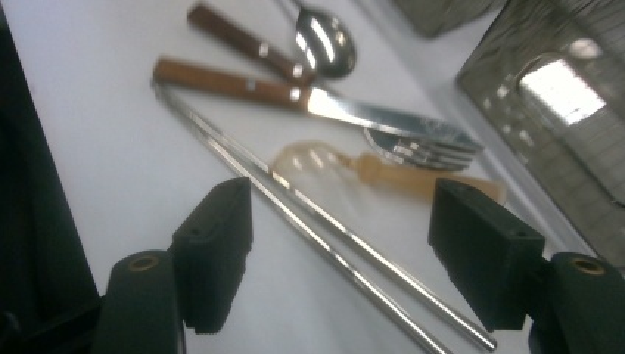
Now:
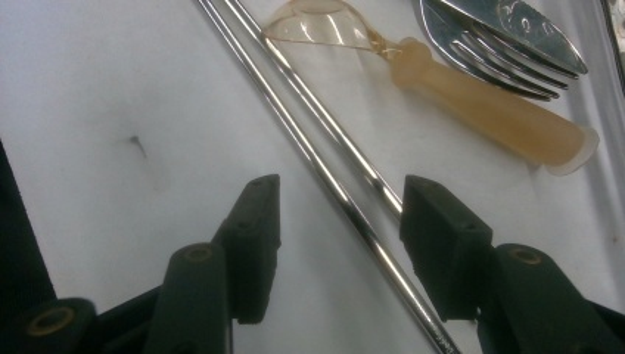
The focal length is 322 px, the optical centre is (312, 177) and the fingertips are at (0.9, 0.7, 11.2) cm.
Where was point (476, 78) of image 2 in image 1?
[417, 169]
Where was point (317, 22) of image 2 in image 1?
[303, 157]
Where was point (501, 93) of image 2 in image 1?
[437, 174]
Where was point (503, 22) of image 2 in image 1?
[427, 130]
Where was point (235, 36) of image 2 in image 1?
[251, 174]
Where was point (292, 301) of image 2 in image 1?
out of view
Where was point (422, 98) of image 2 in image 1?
[385, 188]
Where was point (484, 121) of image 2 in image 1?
[431, 194]
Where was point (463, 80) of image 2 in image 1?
[408, 172]
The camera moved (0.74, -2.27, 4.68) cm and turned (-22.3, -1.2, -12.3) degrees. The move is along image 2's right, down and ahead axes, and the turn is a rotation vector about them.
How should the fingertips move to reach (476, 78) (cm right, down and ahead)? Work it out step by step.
Same point in image 1: (417, 169)
Lens distortion: small
Corrected for the turn = (417, 169) rotated by (22.3, 1.2, 12.3) degrees = (446, 63)
Disparity in x = 446 − 476 = -30 px
Pixels from centre = 446 − 312 = 134 px
Depth = (focal length × move right − pixels from centre × move ahead) / disparity = (322 × 0.74 − 134 × 4.68) / (-30) = (238.28 − 627.12) / (-30) = -388.84 / (-30) = 13.0 cm
Right of the camera = (x − centre x) × depth / focal length = (476 − 312) × 13.0 / 322 = 6.6 cm
Down from the camera = (y − centre y) × depth / focal length = (78 − 177) × 13.0 / 322 = -4.0 cm
Offset = (right, down, depth) − fingertips = (6.6, -4.0, 13.0) − (0.9, 0.7, 11.2) = (5.7, -4.7, 1.8) cm
Between the fingers? no
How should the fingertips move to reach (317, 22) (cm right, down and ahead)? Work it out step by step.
Same point in image 1: (303, 157)
Lens distortion: small
Corrected for the turn = (303, 157) rotated by (22.3, 1.2, 12.3) degrees = (329, 21)
Disparity in x = 329 − 317 = 12 px
Pixels from centre = 329 − 312 = 17 px
Depth = (focal length × move right − pixels from centre × move ahead) / disparity = (322 × 0.74 − 17 × 4.68) / 12 = (238.28 − 79.56) / 12 = 158.72 / 12 = 13.2 cm
Right of the camera = (x − centre x) × depth / focal length = (317 − 312) × 13.2 / 322 = 0.2 cm
Down from the camera = (y − centre y) × depth / focal length = (22 − 177) × 13.2 / 322 = -6.4 cm
Offset = (right, down, depth) − fingertips = (0.2, -6.4, 13.2) − (0.9, 0.7, 11.2) = (-0.7, -7.1, 2.0) cm
Between the fingers? no
